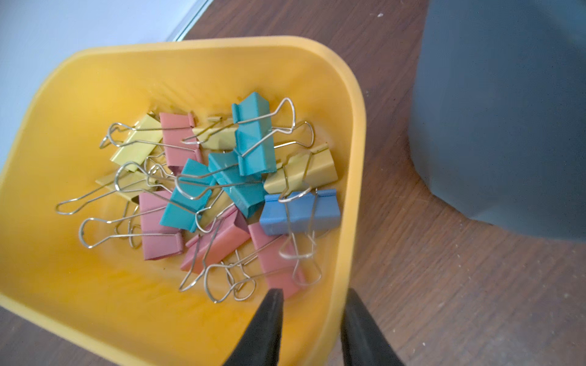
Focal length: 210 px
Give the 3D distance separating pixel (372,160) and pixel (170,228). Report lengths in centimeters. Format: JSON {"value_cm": 16.9}
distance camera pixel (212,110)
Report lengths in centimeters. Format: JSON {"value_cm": 17.7}
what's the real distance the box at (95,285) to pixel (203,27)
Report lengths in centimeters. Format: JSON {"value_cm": 24.5}
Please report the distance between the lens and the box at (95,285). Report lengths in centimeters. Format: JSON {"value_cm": 15.8}
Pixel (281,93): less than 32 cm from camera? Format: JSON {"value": true}
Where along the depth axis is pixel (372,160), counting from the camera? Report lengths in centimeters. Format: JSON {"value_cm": 15.2}
